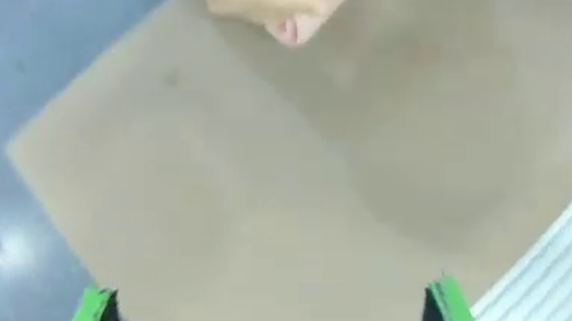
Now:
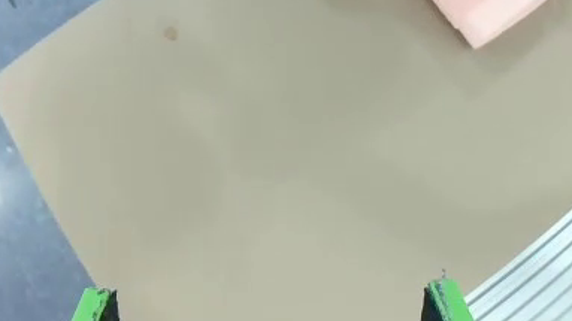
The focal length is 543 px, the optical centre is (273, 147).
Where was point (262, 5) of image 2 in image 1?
[253, 36]
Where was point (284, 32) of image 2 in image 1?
[278, 59]
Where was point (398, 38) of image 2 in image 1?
[387, 49]
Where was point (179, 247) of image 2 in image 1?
[204, 276]
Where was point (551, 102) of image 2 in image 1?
[546, 89]
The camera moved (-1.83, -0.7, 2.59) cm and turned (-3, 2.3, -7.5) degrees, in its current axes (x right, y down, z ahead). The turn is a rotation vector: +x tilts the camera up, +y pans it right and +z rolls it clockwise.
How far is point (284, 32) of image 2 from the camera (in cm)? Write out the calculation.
Same point in image 1: (278, 59)
Lens distortion: small
Without the rotation = (278, 59) rotated by (3, -2.3, 7.5) degrees = (270, 30)
Shift in x = 270 - 284 = -14 px
Pixels from centre = 270 - 273 = -3 px
Depth = (focal length * move right - pixels from centre * move ahead) / shift = (543 * (-1.83) - (-3) * 2.59) / (-14) = (-993.69 - (-7.77)) / (-14) = -985.92 / (-14) = 70.4 cm
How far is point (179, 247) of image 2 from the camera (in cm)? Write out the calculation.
Same point in image 1: (204, 276)
Lens distortion: small
Without the rotation = (204, 276) rotated by (3, -2.3, 7.5) degrees = (168, 236)
Shift in x = 168 - 179 = -11 px
Pixels from centre = 168 - 273 = -105 px
Depth = (focal length * move right - pixels from centre * move ahead) / shift = (543 * (-1.83) - (-105) * 2.59) / (-11) = (-993.69 - (-271.95)) / (-11) = -721.74 / (-11) = 65.6 cm
